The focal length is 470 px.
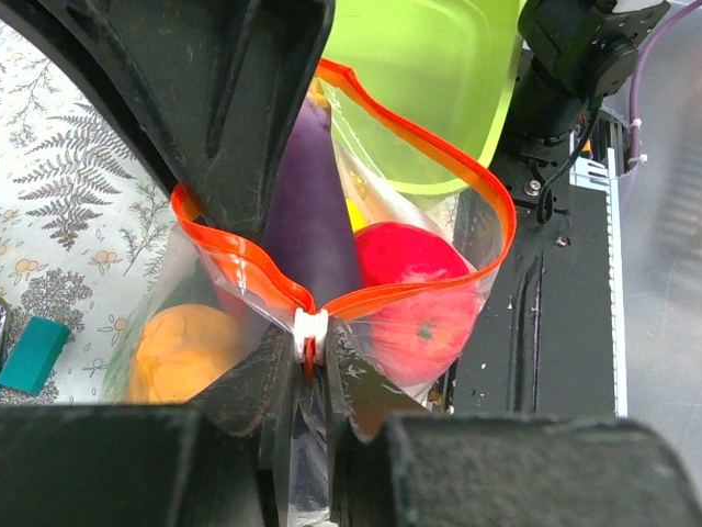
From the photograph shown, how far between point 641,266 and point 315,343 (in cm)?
38.7

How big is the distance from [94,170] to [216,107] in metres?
0.327

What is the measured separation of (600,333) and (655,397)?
2.27 inches

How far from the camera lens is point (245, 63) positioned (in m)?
0.130

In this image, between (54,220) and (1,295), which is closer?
(1,295)

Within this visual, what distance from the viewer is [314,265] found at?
16.7 centimetres

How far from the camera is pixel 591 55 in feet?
1.152

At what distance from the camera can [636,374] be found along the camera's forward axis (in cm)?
37.1

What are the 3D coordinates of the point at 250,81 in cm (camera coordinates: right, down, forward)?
(-2.9, -5.2, 13.3)

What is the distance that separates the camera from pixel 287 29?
0.135 meters

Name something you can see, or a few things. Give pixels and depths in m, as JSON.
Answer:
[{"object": "white slider", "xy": [309, 327], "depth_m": 0.128}, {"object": "red apple", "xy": [415, 303], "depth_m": 0.163}, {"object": "teal brick", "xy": [33, 354], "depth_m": 0.307}, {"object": "purple eggplant", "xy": [309, 210], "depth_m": 0.179}]

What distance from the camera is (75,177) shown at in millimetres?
388

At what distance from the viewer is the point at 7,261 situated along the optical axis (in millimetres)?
346

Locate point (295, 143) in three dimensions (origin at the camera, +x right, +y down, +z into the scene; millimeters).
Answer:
(-24, -50, 197)

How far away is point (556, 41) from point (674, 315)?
237 millimetres

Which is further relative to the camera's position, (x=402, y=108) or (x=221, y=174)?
(x=402, y=108)

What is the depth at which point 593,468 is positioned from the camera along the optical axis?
1.28 inches

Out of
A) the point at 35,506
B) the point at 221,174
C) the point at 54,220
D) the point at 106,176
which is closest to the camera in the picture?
the point at 35,506
